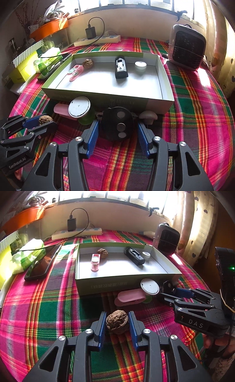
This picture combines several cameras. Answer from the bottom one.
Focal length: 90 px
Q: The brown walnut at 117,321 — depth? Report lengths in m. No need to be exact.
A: 0.10
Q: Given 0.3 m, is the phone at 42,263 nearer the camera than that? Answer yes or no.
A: yes
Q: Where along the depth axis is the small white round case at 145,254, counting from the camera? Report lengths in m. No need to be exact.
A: 0.25
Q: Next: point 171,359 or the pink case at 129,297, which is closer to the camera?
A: point 171,359
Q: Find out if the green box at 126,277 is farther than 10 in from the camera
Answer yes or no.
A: no
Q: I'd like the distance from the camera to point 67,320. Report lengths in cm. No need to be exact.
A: 11
